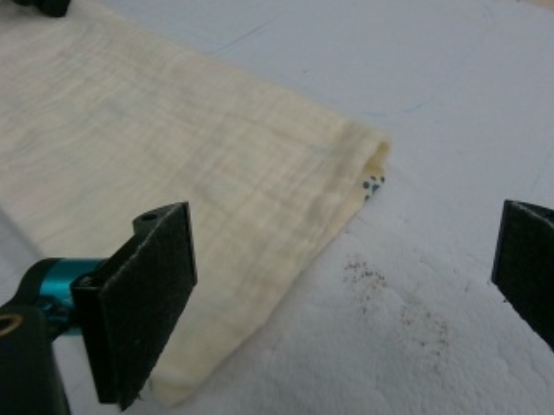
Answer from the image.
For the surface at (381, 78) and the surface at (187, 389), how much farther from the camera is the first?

10.1 cm.

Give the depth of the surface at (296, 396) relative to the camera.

12.6 cm.

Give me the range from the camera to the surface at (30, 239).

17.1 cm.

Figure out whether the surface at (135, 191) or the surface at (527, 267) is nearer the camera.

The surface at (527, 267).

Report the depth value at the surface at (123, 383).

6.9 cm.

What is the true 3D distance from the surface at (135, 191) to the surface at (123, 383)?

12.8 cm.

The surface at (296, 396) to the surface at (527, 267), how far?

8.4 cm.

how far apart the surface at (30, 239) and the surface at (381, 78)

20.6 cm.

